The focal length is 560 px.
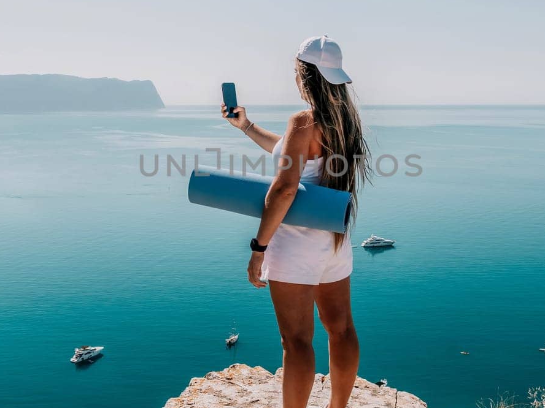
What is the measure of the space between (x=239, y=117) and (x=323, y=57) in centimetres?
78

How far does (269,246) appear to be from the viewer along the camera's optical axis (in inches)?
98.8

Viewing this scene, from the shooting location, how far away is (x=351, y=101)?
2422mm

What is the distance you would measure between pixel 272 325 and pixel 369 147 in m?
26.5

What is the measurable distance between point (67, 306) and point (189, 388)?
27.5 metres

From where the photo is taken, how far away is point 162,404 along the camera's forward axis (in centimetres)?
2249

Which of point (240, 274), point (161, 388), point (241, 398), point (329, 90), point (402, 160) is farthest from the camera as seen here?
point (402, 160)

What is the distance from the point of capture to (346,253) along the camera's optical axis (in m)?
2.63

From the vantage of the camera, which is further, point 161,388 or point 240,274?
point 240,274

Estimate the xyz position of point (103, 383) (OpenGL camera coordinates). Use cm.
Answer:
(-702, -744, -2396)

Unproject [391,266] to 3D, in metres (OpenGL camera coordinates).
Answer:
(7.26, -3.79, -34.40)

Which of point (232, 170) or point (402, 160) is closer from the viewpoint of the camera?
point (232, 170)

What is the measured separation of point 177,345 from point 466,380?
1257 centimetres

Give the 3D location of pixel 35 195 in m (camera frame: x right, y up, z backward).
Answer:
(-22.33, 0.85, -53.03)

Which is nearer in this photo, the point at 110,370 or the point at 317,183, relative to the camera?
the point at 317,183

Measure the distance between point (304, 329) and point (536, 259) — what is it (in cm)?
3462

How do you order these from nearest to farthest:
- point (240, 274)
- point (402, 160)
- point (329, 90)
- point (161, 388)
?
point (329, 90) < point (161, 388) < point (240, 274) < point (402, 160)

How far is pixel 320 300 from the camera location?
2.72 metres

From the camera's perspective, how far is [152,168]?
67033mm

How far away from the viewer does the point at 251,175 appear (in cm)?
256

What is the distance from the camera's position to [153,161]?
74.1 metres

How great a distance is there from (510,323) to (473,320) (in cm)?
168

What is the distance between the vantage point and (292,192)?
231cm
